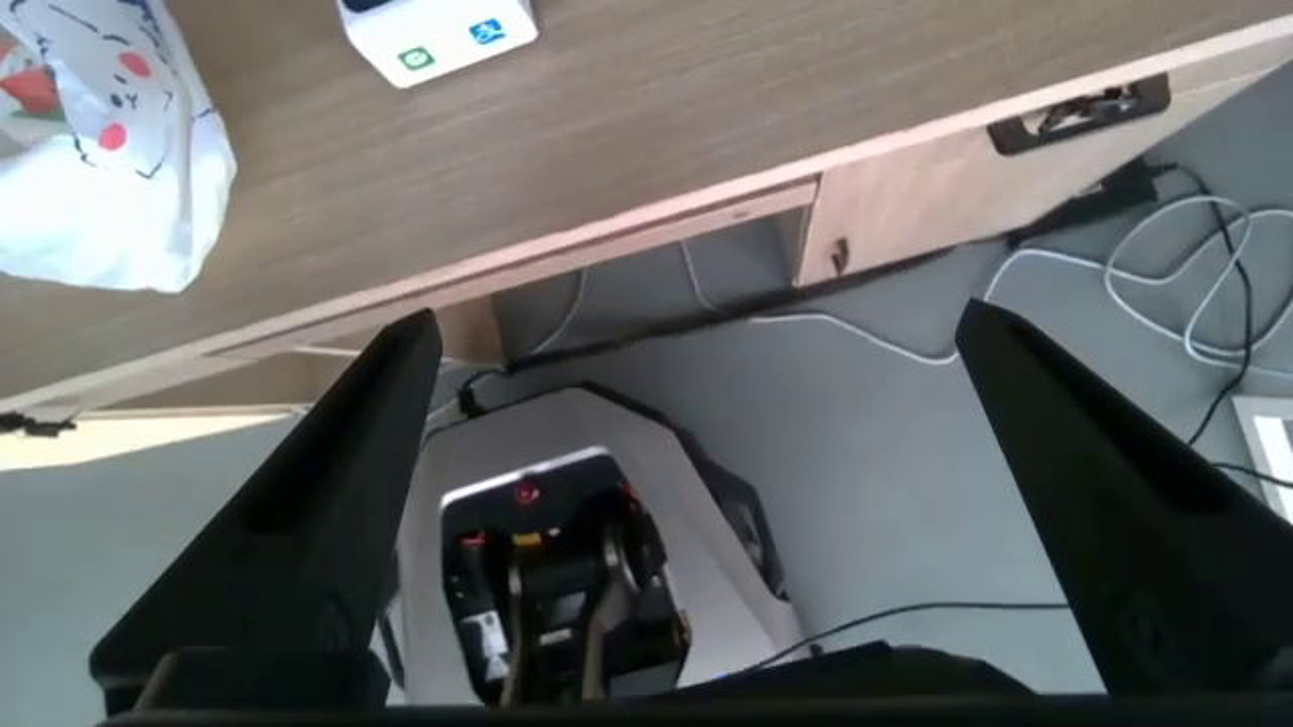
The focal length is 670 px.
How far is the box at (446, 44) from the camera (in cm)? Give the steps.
Physical span ≈ 8.8 cm
Opposite edges: (356, 44), (520, 44)
Apparent span = 520 − 356 = 164 px
Depth = focal length × physical span ÷ apparent span = 670 × 8.8 ÷ 164 = 36.0 cm
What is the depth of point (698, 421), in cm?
106.1
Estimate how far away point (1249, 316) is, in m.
0.924
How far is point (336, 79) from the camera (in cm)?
41.2
